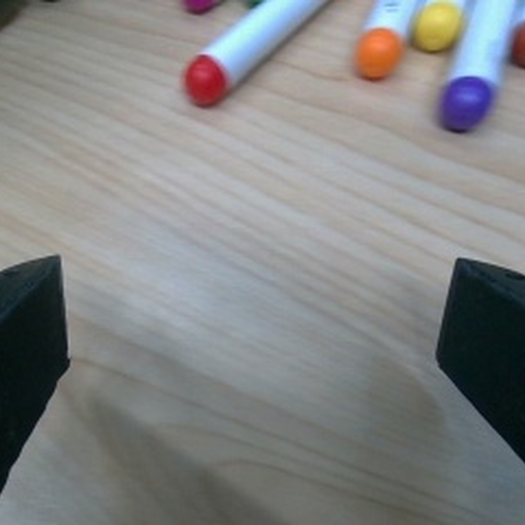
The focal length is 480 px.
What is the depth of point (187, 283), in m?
0.12
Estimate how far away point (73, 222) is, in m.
0.14
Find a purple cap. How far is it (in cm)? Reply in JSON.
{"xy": [467, 97], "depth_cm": 13.7}
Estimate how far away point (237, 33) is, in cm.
15.8
